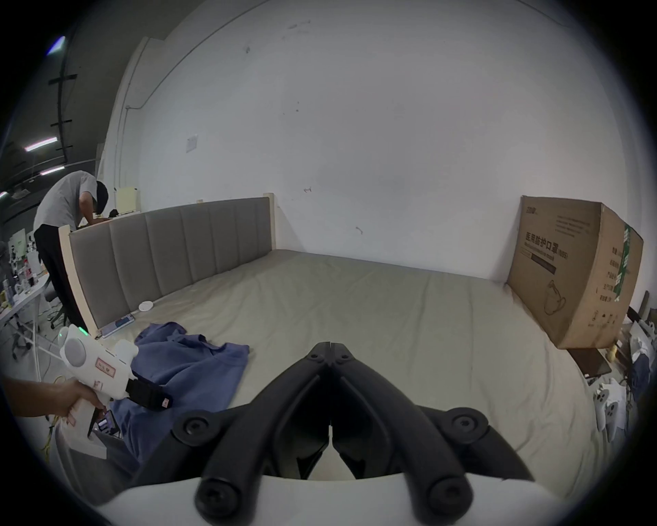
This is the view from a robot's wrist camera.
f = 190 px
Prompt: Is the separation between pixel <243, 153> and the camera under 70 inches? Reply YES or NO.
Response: YES.

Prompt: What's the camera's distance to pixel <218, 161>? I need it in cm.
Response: It's roughly 135.6 centimetres from the lens.

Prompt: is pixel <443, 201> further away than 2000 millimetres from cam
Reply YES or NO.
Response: NO.

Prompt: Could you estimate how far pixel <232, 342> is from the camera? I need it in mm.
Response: Depth: 442 millimetres.

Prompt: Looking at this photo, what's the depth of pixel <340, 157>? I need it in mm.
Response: I'd estimate 1003 millimetres.

